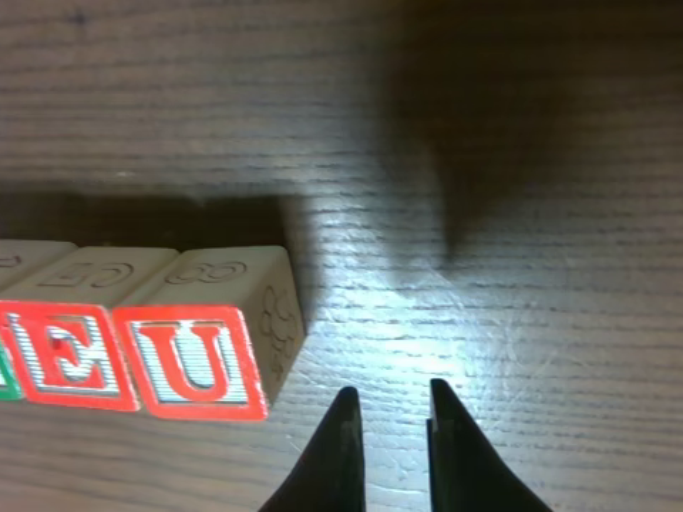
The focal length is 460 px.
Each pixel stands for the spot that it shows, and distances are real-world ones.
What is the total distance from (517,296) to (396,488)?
78 millimetres

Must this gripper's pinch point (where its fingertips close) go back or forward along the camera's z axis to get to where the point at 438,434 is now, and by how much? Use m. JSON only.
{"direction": "back", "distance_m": 0.024}

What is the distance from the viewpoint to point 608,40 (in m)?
0.086

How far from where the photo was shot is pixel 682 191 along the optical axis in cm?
9.3

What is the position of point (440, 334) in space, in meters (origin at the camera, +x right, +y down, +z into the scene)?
(0.026, 0.021, 0.121)

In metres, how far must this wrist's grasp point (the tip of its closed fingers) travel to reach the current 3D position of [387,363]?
0.034

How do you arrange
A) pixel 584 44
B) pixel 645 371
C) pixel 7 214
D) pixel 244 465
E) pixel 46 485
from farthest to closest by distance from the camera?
1. pixel 46 485
2. pixel 244 465
3. pixel 7 214
4. pixel 645 371
5. pixel 584 44

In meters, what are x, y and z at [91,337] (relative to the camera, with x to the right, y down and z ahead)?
(-0.054, 0.018, 0.105)

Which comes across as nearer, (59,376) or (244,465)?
(59,376)

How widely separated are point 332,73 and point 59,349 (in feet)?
0.283

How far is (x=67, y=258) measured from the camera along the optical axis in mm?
126

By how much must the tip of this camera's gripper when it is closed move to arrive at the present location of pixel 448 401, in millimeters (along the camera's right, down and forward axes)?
(11, -8, -14)

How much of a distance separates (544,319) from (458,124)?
53 mm

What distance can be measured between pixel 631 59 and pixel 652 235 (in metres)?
0.039

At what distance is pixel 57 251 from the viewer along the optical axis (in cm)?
12.9

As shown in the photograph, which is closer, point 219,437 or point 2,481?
point 219,437

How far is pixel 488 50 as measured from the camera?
0.091 metres

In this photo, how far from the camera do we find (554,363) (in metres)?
0.117

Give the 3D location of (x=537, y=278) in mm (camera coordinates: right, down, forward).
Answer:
(48, 5, 108)

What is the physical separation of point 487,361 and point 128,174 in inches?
4.13

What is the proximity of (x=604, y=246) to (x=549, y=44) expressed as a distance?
4.7 cm

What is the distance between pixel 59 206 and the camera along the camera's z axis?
130mm

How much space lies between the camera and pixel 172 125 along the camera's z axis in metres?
0.113

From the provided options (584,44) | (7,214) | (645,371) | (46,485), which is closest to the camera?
(584,44)

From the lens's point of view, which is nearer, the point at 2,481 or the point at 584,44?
the point at 584,44

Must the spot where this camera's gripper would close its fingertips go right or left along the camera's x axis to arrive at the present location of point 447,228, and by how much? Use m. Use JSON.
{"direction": "right", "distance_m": 0.017}

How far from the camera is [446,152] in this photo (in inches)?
4.00
